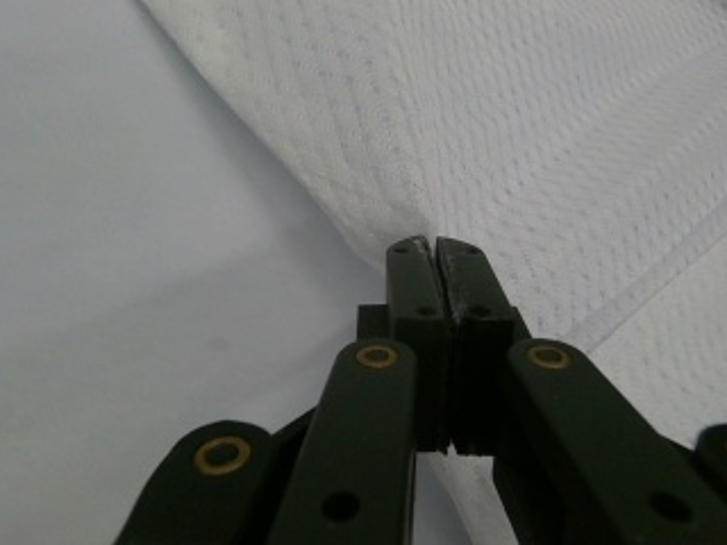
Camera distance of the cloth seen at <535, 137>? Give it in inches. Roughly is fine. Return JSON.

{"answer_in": 7}

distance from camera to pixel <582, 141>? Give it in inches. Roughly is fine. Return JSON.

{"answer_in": 7}

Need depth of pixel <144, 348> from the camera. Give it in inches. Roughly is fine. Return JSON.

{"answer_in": 4}

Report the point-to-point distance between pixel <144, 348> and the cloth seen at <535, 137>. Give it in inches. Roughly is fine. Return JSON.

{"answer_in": 5}

